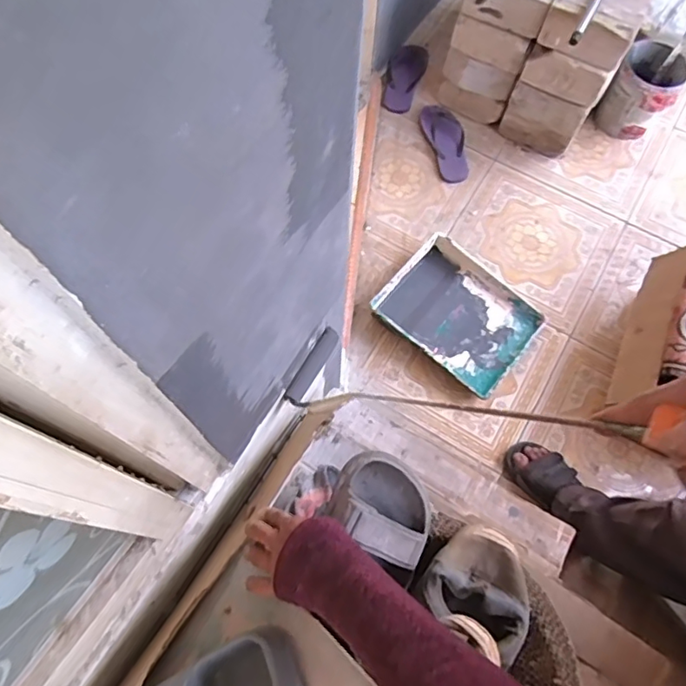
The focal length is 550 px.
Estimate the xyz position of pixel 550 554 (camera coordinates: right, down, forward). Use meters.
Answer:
(0.271, 0.275, 0.719)

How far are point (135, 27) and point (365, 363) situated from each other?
3.783 feet

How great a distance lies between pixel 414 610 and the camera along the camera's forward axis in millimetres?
409

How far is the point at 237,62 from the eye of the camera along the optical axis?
0.255 m

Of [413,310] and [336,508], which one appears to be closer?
[336,508]

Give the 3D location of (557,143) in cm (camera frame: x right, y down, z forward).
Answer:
(60.9, -56.7, 157.2)

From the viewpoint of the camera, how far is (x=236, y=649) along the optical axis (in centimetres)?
57.0

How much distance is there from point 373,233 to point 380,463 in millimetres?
969

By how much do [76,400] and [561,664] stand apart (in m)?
0.583

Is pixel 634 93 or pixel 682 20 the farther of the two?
pixel 682 20

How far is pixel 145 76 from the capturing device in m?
0.204

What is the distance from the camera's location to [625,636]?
0.674 metres

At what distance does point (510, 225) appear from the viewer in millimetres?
1511

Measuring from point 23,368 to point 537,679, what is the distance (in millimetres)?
625

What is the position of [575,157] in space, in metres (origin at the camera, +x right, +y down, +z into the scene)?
(0.671, -0.535, 1.594)

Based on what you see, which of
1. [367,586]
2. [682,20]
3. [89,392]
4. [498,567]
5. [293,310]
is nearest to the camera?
[89,392]

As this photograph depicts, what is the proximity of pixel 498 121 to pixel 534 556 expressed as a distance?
4.171ft

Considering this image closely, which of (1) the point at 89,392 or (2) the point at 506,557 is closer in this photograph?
(1) the point at 89,392

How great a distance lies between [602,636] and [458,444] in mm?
633

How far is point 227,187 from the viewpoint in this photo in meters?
0.307

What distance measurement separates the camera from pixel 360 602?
43.0 cm

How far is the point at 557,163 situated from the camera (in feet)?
5.143

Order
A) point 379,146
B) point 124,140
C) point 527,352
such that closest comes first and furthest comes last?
point 124,140, point 527,352, point 379,146
